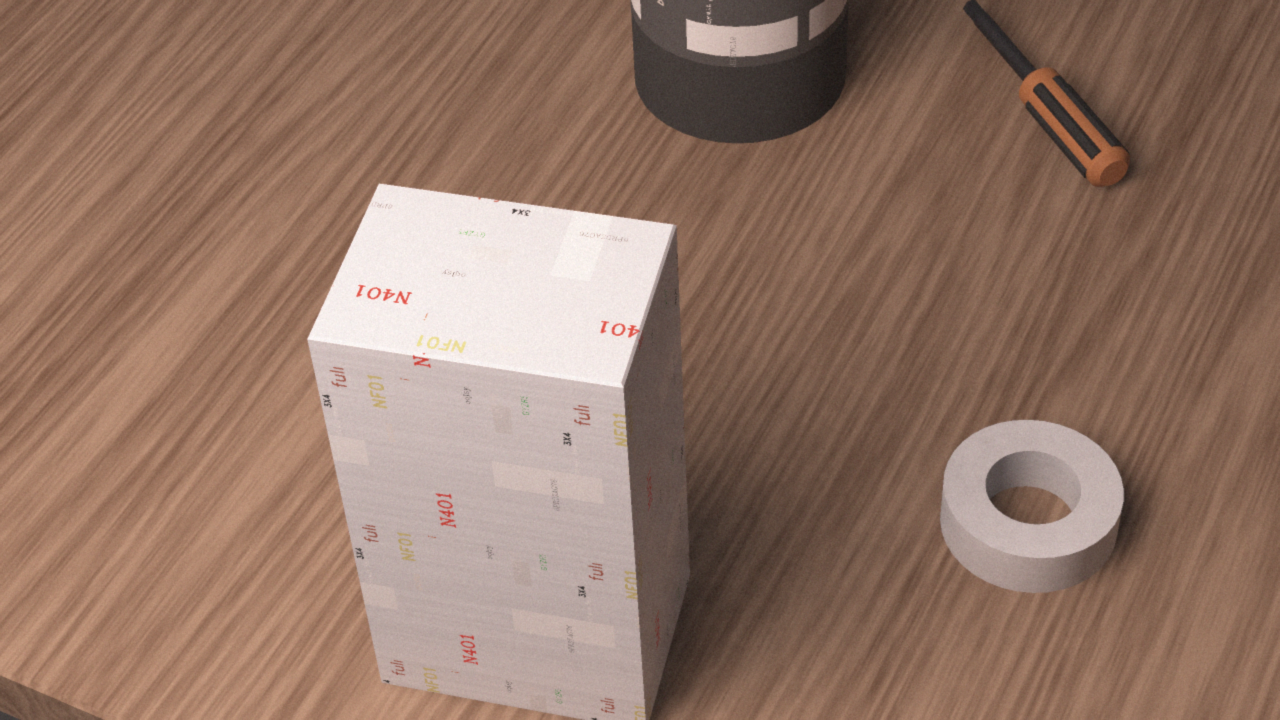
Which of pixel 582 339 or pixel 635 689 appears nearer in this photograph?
pixel 582 339

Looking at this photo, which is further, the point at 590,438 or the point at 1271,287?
the point at 1271,287

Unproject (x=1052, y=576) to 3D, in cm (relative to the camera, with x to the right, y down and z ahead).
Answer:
(13.7, 7.2, 75.0)

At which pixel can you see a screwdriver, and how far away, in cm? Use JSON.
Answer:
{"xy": [1059, 109], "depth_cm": 89.1}

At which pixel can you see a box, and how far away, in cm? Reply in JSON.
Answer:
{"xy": [511, 448], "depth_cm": 63.4}

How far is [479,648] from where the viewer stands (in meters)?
0.712

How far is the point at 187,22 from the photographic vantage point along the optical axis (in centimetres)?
97.9

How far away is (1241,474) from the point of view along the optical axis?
2.581 ft

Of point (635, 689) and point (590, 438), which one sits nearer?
point (590, 438)

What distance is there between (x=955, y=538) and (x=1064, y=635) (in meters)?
0.048

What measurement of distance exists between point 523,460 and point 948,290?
0.268 meters

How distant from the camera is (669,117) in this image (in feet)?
3.009

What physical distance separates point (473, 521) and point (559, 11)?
0.368 m

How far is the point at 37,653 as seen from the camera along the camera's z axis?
755mm

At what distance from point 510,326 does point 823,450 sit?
21.3cm

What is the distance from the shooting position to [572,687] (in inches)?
28.18

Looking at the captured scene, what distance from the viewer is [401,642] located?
0.720 m

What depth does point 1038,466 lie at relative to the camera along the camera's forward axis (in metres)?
0.778

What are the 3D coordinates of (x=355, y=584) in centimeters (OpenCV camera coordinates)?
(-9.7, 7.6, 76.9)
